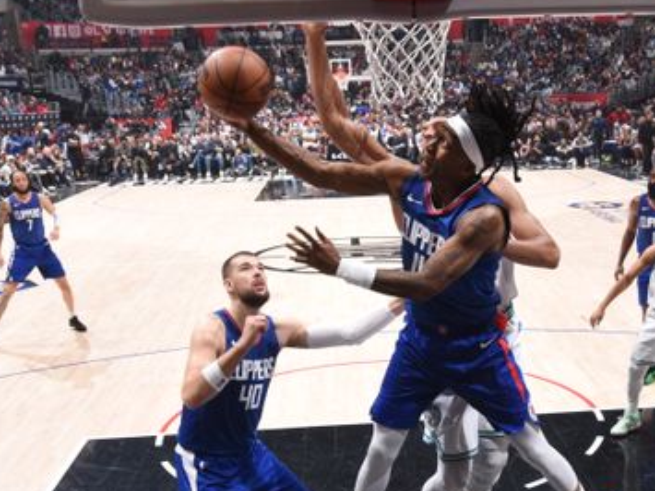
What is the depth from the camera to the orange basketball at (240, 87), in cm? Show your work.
Edges: (197, 81), (273, 81)
Actual size across the line of sight ≈ 29.3 cm
Apparent size = 273 − 197 = 76 px
Focal length ≈ 930 px
Depth = focal length × actual size / apparent size = 930 × 29.3 / 76 = 358.5 cm
